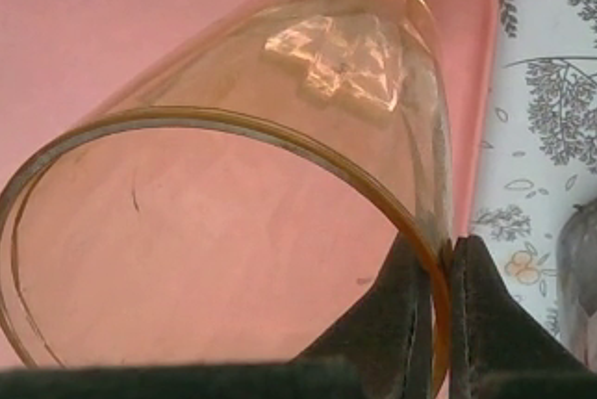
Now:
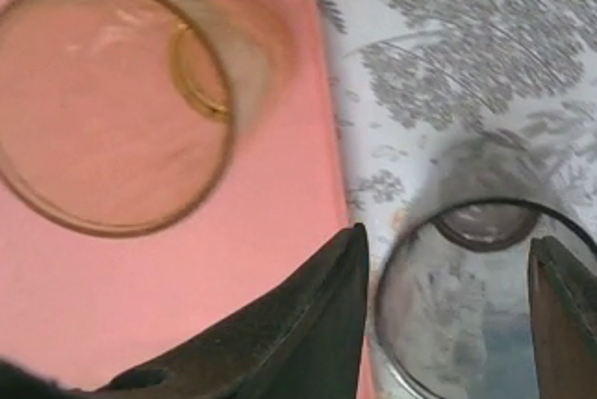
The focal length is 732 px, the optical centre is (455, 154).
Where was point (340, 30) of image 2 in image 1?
[509, 32]
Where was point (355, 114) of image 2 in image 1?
[498, 135]
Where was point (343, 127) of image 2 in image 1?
[479, 148]
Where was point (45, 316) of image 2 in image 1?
hidden
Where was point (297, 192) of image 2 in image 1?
hidden
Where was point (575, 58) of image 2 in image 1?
out of view
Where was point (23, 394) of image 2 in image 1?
on the gripper
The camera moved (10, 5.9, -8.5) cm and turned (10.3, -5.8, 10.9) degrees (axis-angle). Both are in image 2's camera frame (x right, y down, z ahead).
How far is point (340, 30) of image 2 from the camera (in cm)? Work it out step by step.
Same point in image 1: (509, 32)
Lens distortion: small
Corrected for the turn = (509, 32) rotated by (-10.3, 5.8, -10.9) degrees = (571, 148)
Parallax in x = 571 - 340 = 231 px
Pixels from centre = 571 - 455 = 116 px
Depth = (focal length · move right - pixels from centre · move ahead) / parallax = (732 · 10 - 116 · (-8.5)) / 231 = (7320 - (-986)) / 231 = 8306 / 231 = 36.0 cm
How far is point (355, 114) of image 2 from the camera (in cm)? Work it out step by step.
Same point in image 1: (498, 135)
Lens distortion: small
Corrected for the turn = (498, 135) rotated by (-10.3, 5.8, -10.9) degrees = (582, 252)
Parallax in x = 582 - 355 = 227 px
Pixels from centre = 582 - 455 = 127 px
Depth = (focal length · move right - pixels from centre · move ahead) / parallax = (732 · 10 - 127 · (-8.5)) / 227 = (7320 - (-1079.5)) / 227 = 8399.5 / 227 = 37.0 cm
